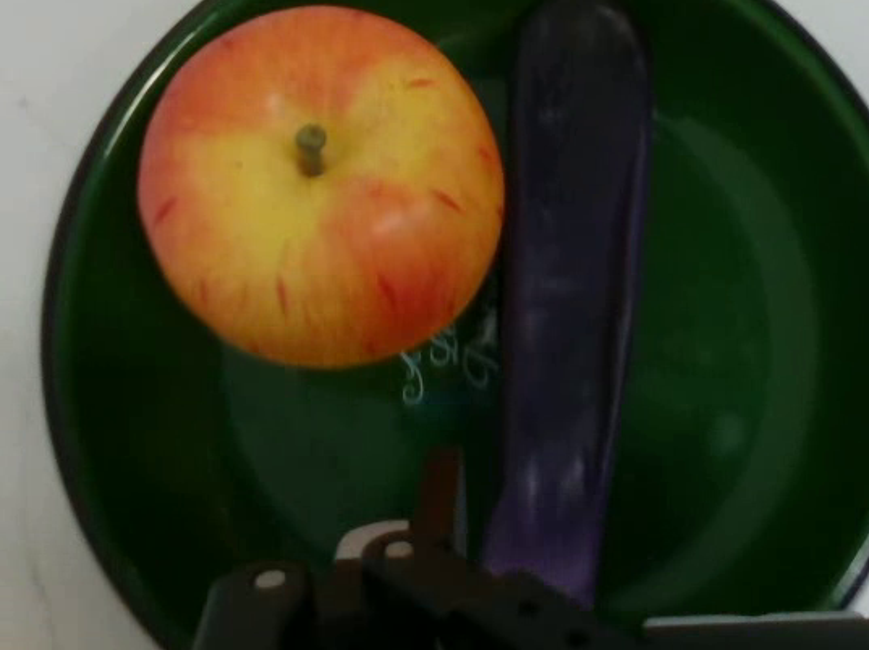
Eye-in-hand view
Input: which direction does the apple at 321,183 need to be dragged to reach the eggplant at 575,288, right or left?
Output: Right
Input: Versus the green plate at 792,288, is the eggplant at 575,288 further right or further left in the image?
Output: Left
Input: vertically in the picture, does the apple at 321,183 go down or up to reach the green plate at 792,288?
Output: Down
Input: Is the apple at 321,183 less wide than 0.1 m? True or false?
Output: True
